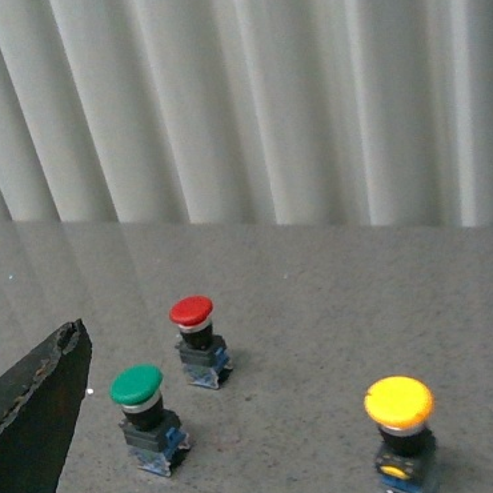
in-plane offset from the tool axis to the yellow button at (x=403, y=439) - 0.08 m to the right; 0.20 m down
forward gripper travel left to the yellow button at (x=403, y=439) - 0.12 m
